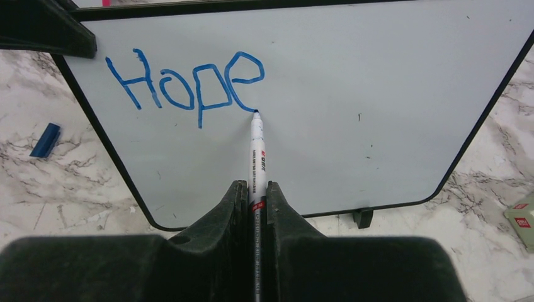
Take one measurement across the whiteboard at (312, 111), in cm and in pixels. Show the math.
True span ≈ 29.3 cm
Edge pixels: (101, 127), (496, 98)
Span in the image = sqrt((496 - 101)^2 + (127 - 98)^2) = 396 px
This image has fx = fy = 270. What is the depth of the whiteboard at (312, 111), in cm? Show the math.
Depth = focal length * true span / span in the image = 270 * 29.3 / 396 = 20.0 cm
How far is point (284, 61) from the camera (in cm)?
17.0
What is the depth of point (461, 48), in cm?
17.7
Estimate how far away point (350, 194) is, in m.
0.27
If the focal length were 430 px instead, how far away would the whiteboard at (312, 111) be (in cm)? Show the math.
Depth = focal length * true span / span in the image = 430 * 29.3 / 396 = 31.8 cm
